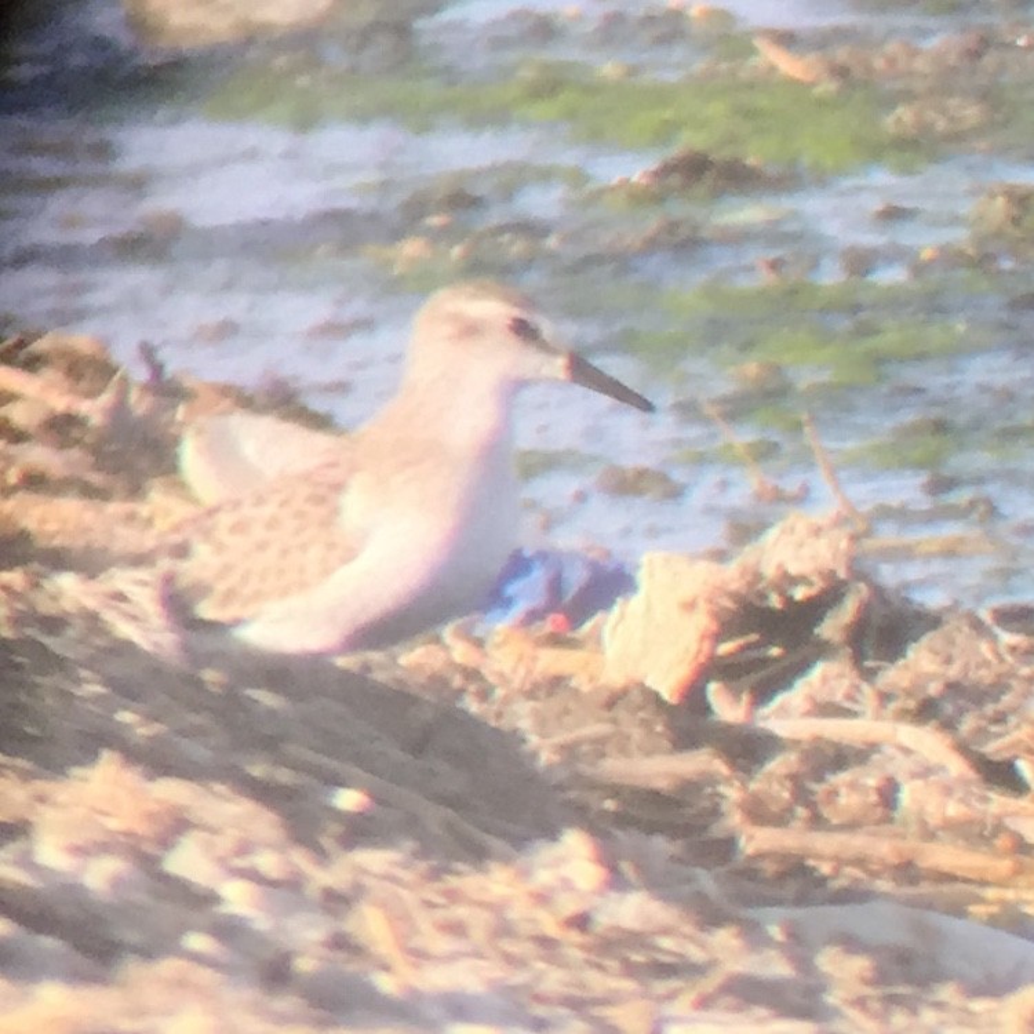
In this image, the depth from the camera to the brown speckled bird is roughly 26 inches.
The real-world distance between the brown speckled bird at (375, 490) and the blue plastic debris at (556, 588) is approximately 2 inches.
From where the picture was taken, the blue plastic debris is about 26 inches away.
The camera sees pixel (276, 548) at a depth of 26 inches.
